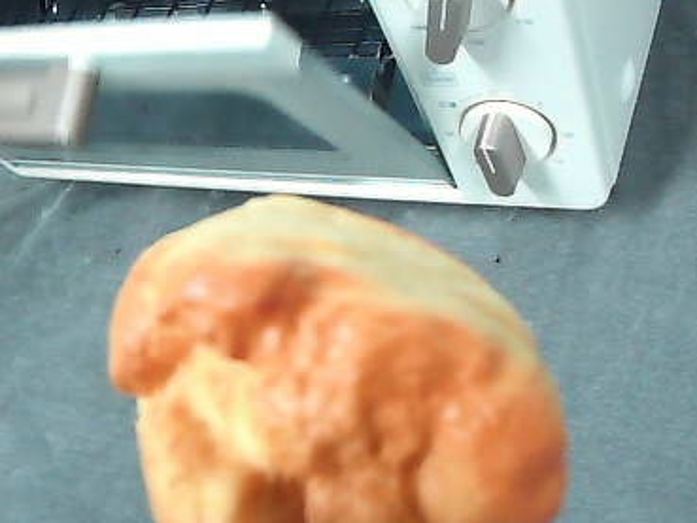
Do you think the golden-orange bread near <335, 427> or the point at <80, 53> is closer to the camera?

The golden-orange bread near <335, 427>.

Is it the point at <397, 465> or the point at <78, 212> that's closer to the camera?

The point at <397, 465>.

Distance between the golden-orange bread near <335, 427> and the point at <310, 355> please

Approximately 0.007 meters.

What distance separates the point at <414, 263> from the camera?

Approximately 0.097 meters.

